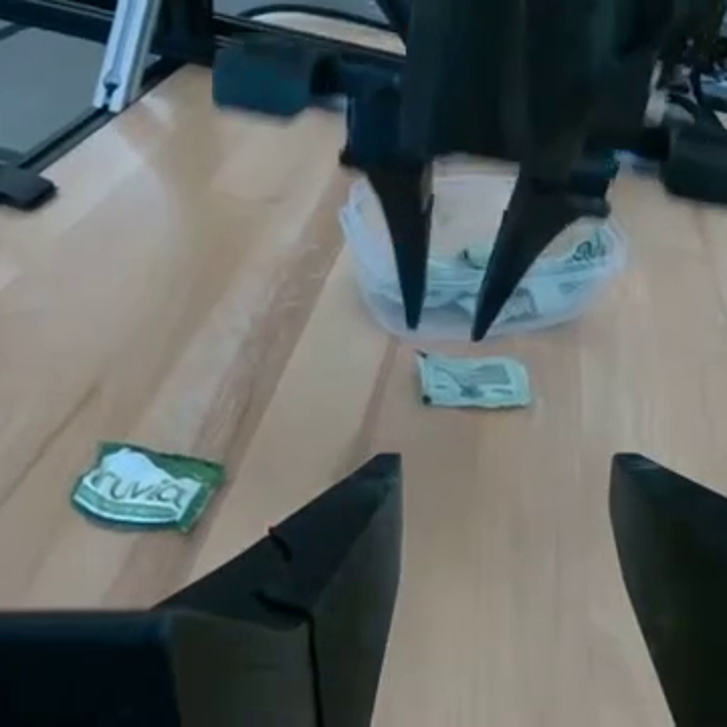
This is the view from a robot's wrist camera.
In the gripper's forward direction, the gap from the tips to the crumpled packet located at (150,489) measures 111 millimetres.
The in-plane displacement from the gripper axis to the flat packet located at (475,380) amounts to 3 millimetres right and 60 millimetres down.
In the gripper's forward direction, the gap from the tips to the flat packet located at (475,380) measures 196 millimetres.
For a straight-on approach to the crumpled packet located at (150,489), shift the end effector 118 millimetres left and 69 millimetres down.
